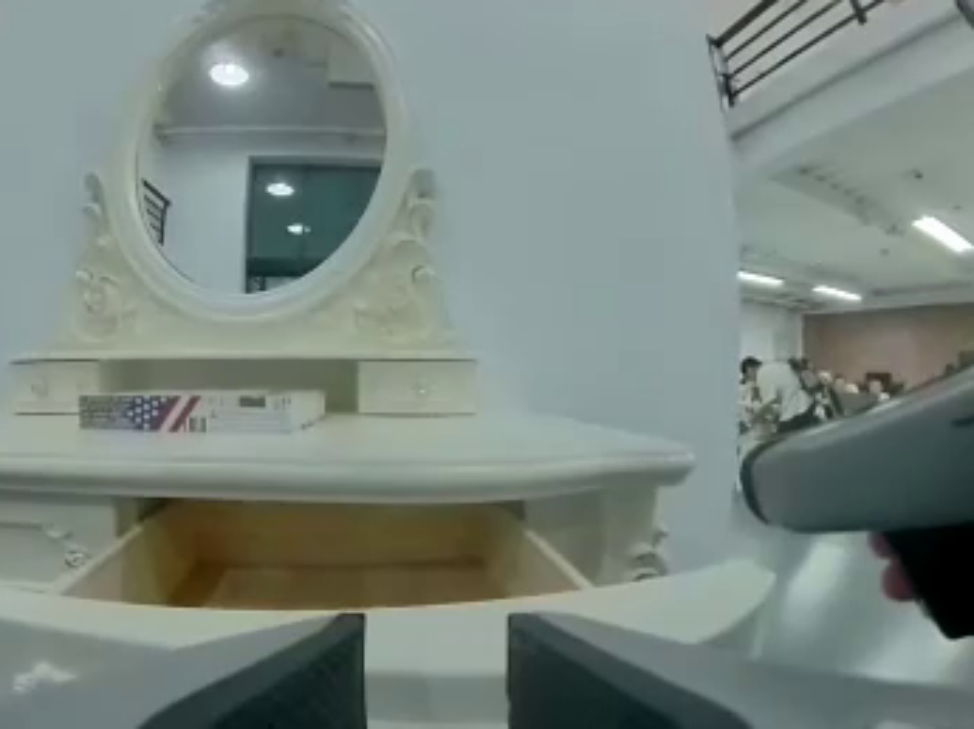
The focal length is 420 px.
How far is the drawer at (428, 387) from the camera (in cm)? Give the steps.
Real size ≈ 16.6 cm
Edge pixels: (359, 387), (475, 387)
Size in the image = 475 - 359 = 116 px
Depth = focal length × real size / size in the image = 420 × 16.6 / 116 = 60.1 cm
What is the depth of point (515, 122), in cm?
74.4
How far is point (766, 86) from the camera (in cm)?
218.6
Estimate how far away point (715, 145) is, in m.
0.844
